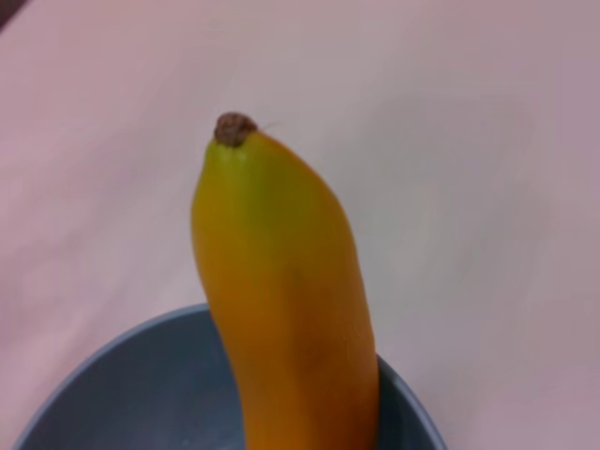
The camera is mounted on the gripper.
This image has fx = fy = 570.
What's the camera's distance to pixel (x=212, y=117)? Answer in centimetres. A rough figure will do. Pixel (x=212, y=117) sits about 44 cm away.
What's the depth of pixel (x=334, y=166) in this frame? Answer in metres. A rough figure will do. Approximately 0.37 m.
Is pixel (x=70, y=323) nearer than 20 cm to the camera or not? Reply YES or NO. NO
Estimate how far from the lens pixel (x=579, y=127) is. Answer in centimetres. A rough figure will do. Maybe 33 cm.
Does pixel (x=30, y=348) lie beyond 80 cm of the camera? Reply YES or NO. NO
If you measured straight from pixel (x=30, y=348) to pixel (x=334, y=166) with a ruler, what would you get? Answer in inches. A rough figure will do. ~9 in
